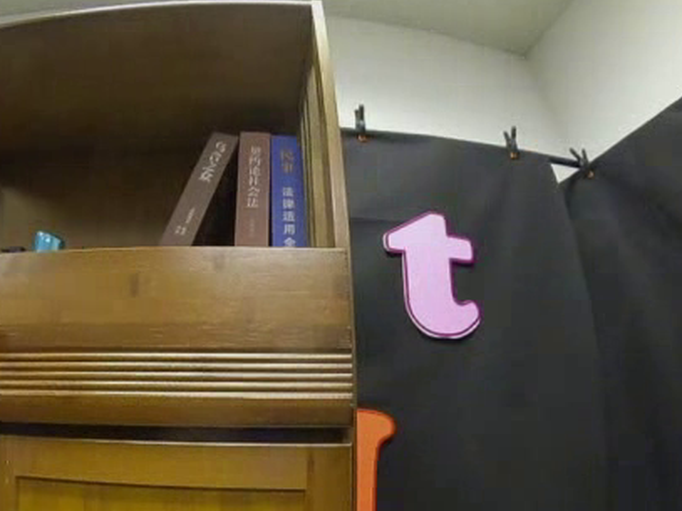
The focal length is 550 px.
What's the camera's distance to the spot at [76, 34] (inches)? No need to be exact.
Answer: About 26 inches.
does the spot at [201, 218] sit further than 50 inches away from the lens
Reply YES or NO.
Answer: NO.
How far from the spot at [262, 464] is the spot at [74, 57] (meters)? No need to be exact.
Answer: About 0.72 meters.
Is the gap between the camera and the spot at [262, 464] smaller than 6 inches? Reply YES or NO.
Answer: NO.
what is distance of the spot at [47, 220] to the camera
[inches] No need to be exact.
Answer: About 32 inches.
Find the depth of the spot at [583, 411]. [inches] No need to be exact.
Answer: About 39 inches.
